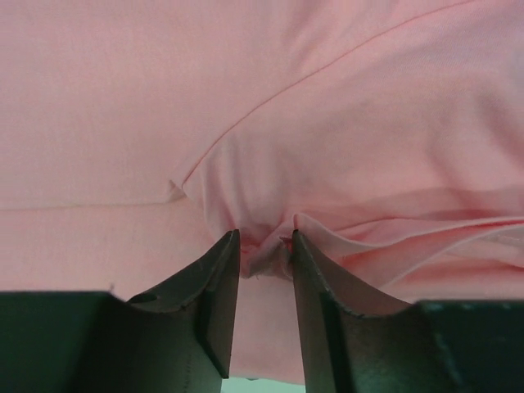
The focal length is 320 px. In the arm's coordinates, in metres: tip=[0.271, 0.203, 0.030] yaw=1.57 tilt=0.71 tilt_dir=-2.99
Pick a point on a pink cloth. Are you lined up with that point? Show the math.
Pink cloth: pixel (359, 123)
Going straight down, the gripper lands at: (268, 234)
Gap right in the picture ≈ 0.040 m
Gap up in the picture ≈ 0.053 m
Picture right, in the arm's axes = (cos(yaw), sin(yaw)) = (cos(1.57), sin(1.57)) = (0.001, 1.000)
Picture up, in the arm's axes = (-sin(yaw), cos(yaw)) = (-1.000, 0.001)
Move = gap right × picture right + gap up × picture up = 0.040 × (0.001, 1.000) + 0.053 × (-1.000, 0.001) = (-0.053, 0.040) m
Target = tip + move = (0.271, 0.203) + (-0.053, 0.040) = (0.218, 0.243) m
Length of the move = √((-0.053)² + 0.040²) = 0.066 m
Lined up (within 0.02 m)? 0.066 ≥ 0.02, so no
